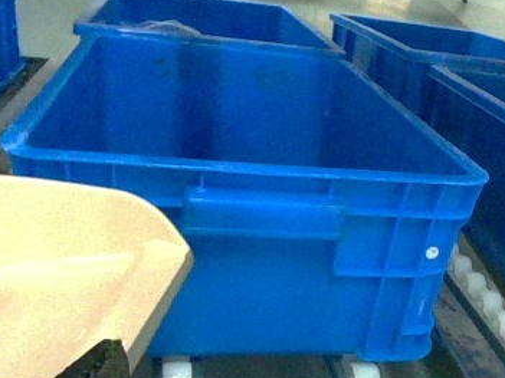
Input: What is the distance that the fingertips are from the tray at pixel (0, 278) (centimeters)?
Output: 23.1 centimeters
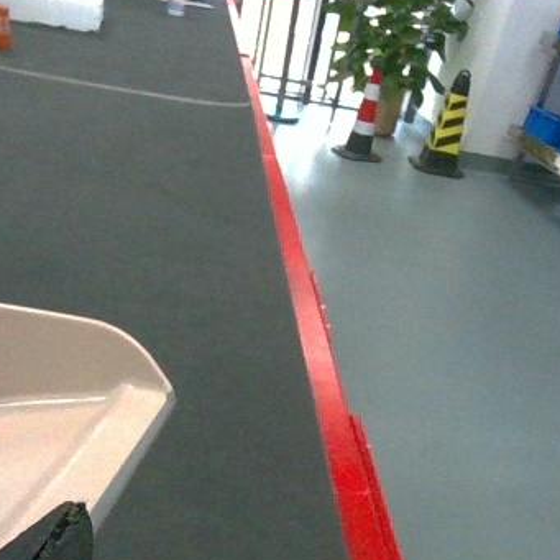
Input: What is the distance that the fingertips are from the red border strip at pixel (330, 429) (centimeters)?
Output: 43.9 centimeters
